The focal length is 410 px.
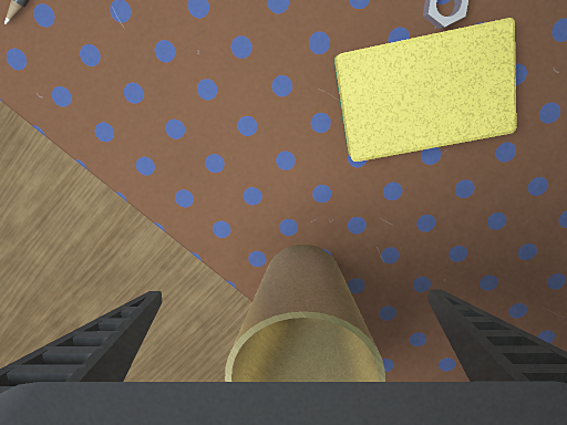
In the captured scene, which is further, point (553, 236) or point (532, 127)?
point (553, 236)

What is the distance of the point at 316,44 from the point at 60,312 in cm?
121.1

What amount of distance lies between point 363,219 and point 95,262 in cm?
103.0

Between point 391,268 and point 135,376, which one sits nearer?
point 391,268

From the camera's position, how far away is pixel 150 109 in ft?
0.79

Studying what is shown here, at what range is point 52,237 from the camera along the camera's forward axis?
3.575 feet

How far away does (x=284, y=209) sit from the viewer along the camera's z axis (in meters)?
0.26

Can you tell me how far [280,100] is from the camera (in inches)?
9.30

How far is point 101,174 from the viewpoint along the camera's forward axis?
255 mm

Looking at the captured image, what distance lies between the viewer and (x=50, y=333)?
119.2 cm

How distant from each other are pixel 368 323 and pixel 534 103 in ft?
0.56

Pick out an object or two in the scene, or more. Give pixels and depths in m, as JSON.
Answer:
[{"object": "nut", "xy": [442, 20], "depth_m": 0.210}, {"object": "cup", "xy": [303, 340], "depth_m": 0.251}, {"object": "sponge", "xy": [429, 91], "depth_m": 0.208}]

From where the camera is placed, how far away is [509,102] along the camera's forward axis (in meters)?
0.21

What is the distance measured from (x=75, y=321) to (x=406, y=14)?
1239 millimetres

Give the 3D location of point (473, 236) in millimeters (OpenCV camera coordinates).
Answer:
(121, 15, 259)

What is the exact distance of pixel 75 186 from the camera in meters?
1.04

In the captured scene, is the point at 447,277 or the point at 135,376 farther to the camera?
the point at 135,376

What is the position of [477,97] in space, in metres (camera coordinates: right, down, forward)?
(0.100, -0.059, 0.208)
